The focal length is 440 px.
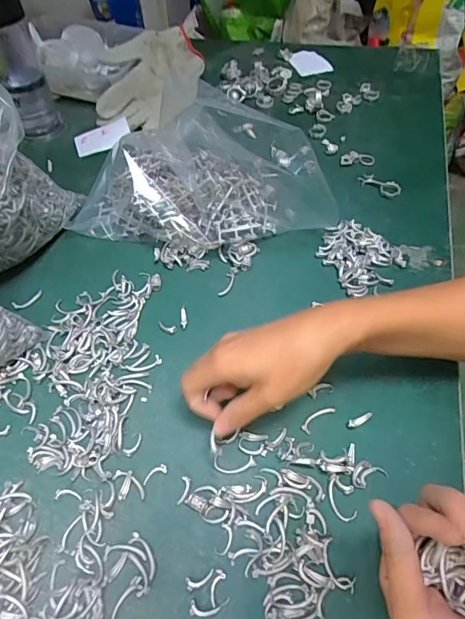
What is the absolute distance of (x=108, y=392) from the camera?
0.36m

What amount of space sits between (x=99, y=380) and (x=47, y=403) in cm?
4.6

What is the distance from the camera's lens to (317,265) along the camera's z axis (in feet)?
1.48

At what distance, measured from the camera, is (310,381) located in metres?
0.29

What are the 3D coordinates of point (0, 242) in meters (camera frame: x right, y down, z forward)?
(-0.211, -0.061, 0.404)

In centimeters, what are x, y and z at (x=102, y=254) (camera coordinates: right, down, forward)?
(-13.8, -5.8, 47.2)

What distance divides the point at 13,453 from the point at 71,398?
5.8 cm

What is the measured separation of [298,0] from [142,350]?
140.3 cm

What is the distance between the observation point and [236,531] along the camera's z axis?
30.4 centimetres

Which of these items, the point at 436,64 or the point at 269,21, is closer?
the point at 436,64

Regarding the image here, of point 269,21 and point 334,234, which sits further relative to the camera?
point 269,21

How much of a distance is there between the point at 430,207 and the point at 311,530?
0.36 meters

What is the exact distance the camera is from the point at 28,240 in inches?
17.31

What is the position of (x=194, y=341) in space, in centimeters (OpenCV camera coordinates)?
(-3.5, 2.9, 40.2)

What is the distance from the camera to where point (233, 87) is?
0.64 meters

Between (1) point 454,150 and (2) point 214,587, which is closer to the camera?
(2) point 214,587

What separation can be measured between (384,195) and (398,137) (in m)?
0.12

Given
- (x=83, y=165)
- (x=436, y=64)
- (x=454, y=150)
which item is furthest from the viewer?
(x=454, y=150)

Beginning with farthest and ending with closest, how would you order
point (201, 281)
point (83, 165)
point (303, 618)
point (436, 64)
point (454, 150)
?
point (454, 150) → point (436, 64) → point (83, 165) → point (201, 281) → point (303, 618)

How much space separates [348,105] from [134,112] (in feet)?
0.98

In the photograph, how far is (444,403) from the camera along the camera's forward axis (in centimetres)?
35.4

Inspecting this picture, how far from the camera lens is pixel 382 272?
17.21 inches

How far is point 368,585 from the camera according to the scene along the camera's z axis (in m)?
0.28
